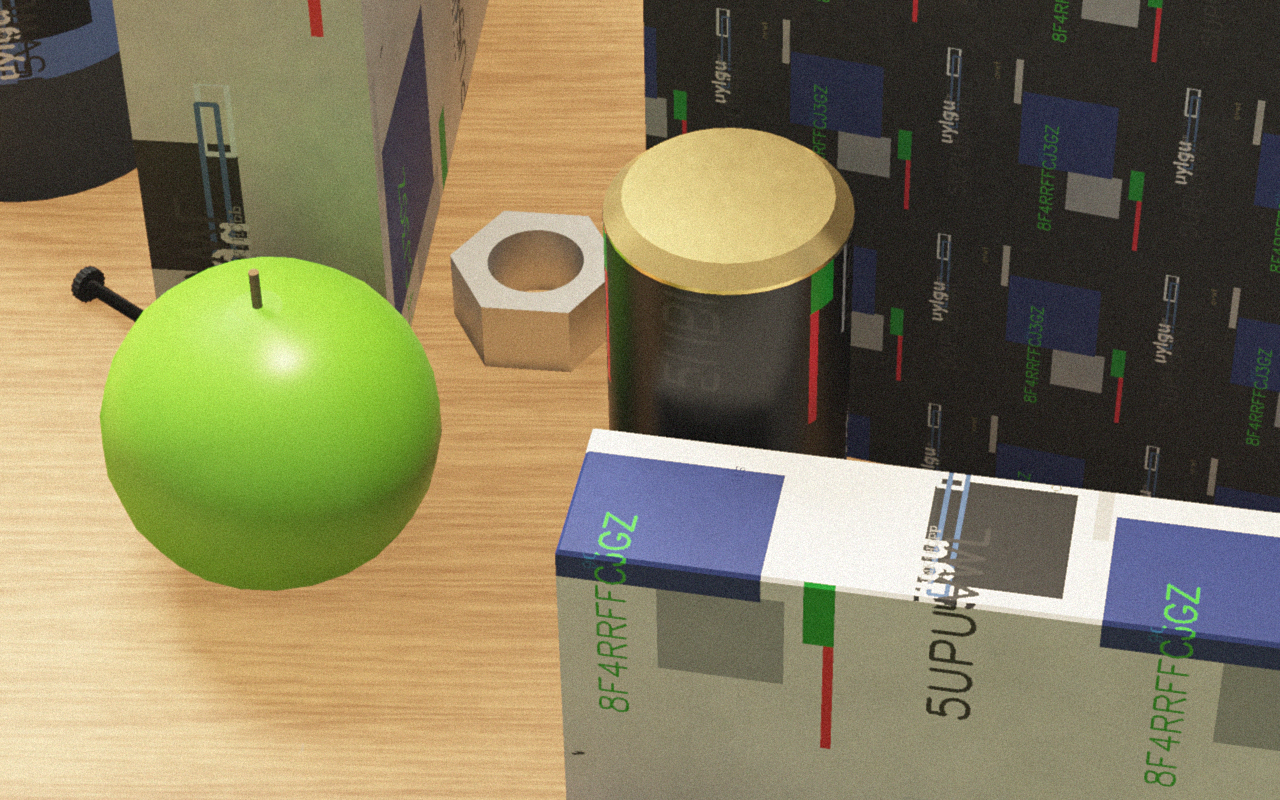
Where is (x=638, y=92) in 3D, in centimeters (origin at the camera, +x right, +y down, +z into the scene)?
(0.0, -8.6, 97.3)

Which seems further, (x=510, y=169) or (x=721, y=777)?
(x=510, y=169)

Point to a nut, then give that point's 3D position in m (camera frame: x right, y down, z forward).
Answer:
(520, 268), at (-0.031, -0.034, 0.905)

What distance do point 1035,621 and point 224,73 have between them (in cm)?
24.6

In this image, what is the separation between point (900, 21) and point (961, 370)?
0.101 meters

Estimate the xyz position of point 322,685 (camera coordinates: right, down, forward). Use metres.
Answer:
(-0.074, 0.067, 0.808)

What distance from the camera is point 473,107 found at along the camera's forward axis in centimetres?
96.9

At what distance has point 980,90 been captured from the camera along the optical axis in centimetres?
77.3

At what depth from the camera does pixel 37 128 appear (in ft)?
3.036

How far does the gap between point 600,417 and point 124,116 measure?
0.166 metres

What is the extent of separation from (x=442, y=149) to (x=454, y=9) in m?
0.039

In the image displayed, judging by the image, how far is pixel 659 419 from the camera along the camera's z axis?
74.0cm

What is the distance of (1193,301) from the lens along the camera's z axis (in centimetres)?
79.5

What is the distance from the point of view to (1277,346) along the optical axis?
31.33 inches

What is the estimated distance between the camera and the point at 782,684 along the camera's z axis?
724 mm

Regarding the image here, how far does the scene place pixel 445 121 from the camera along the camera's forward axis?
93.7 cm

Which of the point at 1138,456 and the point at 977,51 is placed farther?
the point at 1138,456

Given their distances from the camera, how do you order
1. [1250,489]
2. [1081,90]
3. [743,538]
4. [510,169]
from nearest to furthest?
[743,538] < [1081,90] < [1250,489] < [510,169]
